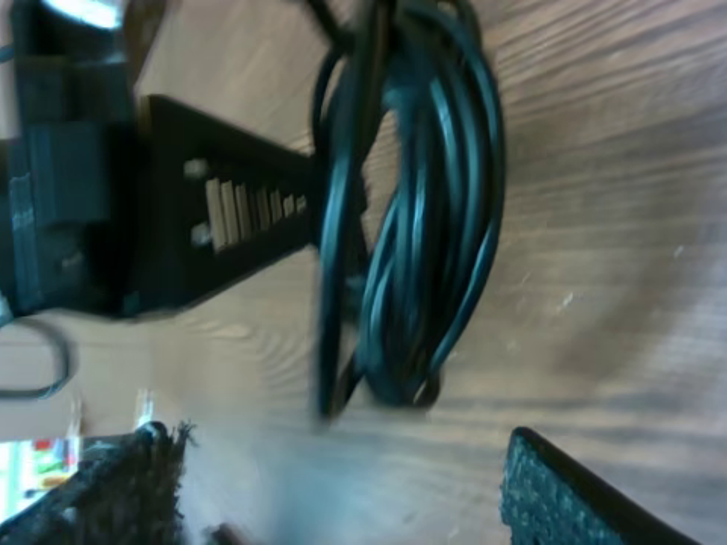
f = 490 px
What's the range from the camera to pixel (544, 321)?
201 mm
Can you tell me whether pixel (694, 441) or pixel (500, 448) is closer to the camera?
pixel (694, 441)
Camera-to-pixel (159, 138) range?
144 mm
